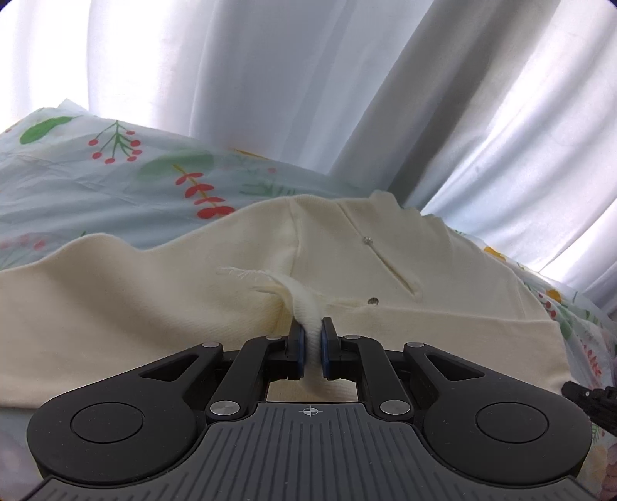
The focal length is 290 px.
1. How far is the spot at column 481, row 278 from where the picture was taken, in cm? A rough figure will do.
30 centimetres
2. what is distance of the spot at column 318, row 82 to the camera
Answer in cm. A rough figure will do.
28 centimetres
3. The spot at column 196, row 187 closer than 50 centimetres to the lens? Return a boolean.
true
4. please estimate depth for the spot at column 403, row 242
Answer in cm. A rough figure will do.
29 centimetres
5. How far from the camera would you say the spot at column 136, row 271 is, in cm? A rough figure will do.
16 centimetres
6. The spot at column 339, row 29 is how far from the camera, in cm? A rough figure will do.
23 centimetres
